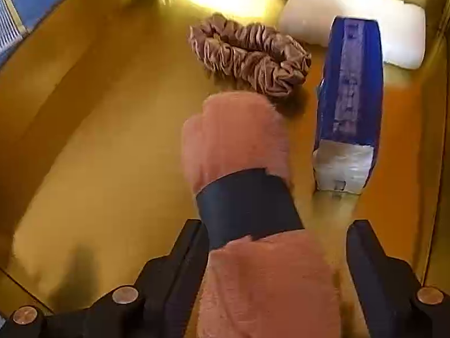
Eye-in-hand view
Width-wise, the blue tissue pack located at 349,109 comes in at 0.027 metres.
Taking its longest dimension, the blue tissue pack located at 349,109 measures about 0.085 metres.
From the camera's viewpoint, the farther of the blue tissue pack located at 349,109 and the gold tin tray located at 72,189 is the gold tin tray.
